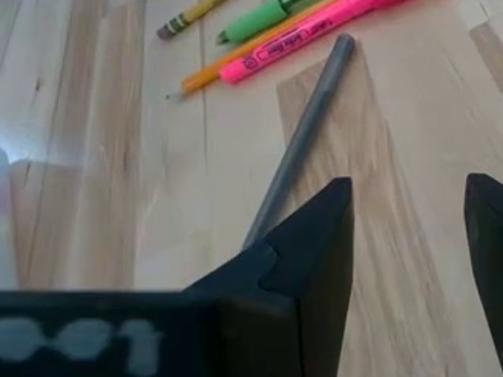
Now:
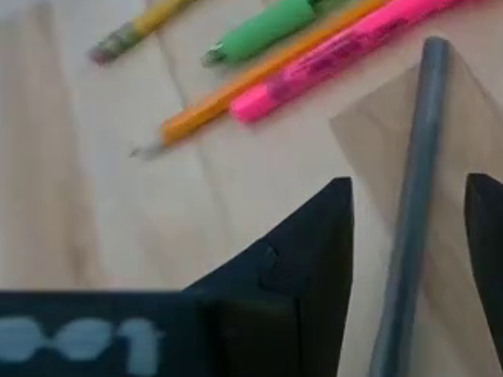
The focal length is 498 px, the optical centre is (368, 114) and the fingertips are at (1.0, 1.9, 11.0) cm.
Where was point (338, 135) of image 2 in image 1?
[279, 97]
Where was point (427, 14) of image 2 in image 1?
[350, 18]
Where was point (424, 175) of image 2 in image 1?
[315, 126]
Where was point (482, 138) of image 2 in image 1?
[357, 105]
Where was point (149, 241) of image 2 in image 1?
[164, 154]
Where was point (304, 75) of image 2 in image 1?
[266, 55]
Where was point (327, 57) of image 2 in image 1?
[280, 43]
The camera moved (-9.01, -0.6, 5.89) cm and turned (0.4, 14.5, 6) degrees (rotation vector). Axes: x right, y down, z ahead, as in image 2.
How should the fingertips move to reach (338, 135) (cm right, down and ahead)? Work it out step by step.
Match in image 1: (279, 97)
Lens distortion: small
Without the rotation = (279, 97) rotated by (-0.4, -14.5, -6) degrees = (139, 116)
Parallax in x = 139 - 338 = -199 px
Pixels from centre = 139 - 368 = -229 px
Depth = (focal length · move right - pixels from centre · move ahead) / parallax = (498 · (-9.01) - (-229) · 5.89) / (-199) = (-4486.98 - (-1348.81)) / (-199) = -3138.17 / (-199) = 15.8 cm
Right of the camera = (x - centre x) · depth / focal length = (338 - 368) · 15.8 / 498 = -1.0 cm
Down from the camera = (y - centre y) · depth / focal length = (135 - 114) · 15.8 / 498 = 0.7 cm
From the fingertips = (right, down, depth) - fingertips = (-1.0, 0.7, 15.8) - (1.0, 1.9, 11.0) = (-2.0, -1.2, 4.8) cm
Is that point where the fingertips would close? no
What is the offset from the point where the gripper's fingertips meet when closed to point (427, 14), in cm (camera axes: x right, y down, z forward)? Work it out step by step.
Match in image 1: (350, 18)
Lens distortion: small
Without the rotation = (350, 18) rotated by (-0.4, -14.5, -6) degrees = (210, 27)
Parallax in x = 210 - 427 = -217 px
Pixels from centre = 210 - 368 = -158 px
Depth = (focal length · move right - pixels from centre · move ahead) / parallax = (498 · (-9.01) - (-158) · 5.89) / (-217) = (-4486.98 - (-930.62)) / (-217) = -3556.36 / (-217) = 16.4 cm
Right of the camera = (x - centre x) · depth / focal length = (427 - 368) · 16.4 / 498 = 1.9 cm
Down from the camera = (y - centre y) · depth / focal length = (14 - 114) · 16.4 / 498 = -3.3 cm
From the fingertips = (right, down, depth) - fingertips = (1.9, -3.3, 16.4) - (1.0, 1.9, 11.0) = (0.9, -5.2, 5.4) cm
Is that point where the fingertips would close? no
